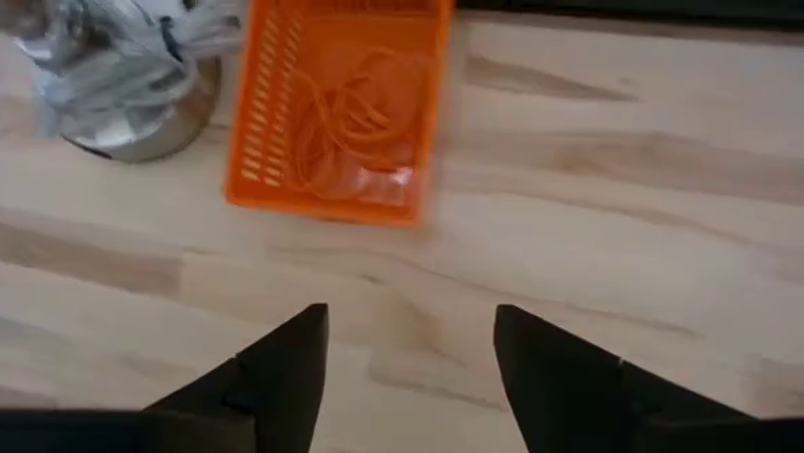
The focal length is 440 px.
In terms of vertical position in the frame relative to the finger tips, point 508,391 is further down.
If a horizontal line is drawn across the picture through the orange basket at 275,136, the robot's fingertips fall below it.
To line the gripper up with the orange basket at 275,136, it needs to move 72mm to the left.
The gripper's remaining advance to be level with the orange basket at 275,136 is 196mm.
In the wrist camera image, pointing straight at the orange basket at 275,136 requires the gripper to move up.
